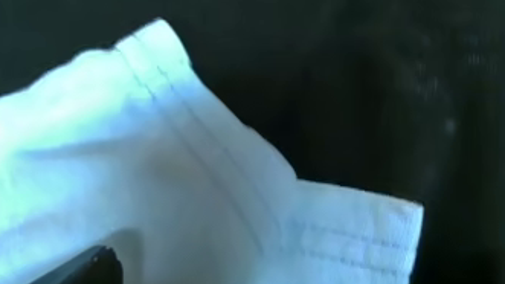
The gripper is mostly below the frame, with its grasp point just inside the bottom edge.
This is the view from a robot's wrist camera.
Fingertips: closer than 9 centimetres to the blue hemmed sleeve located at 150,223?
yes
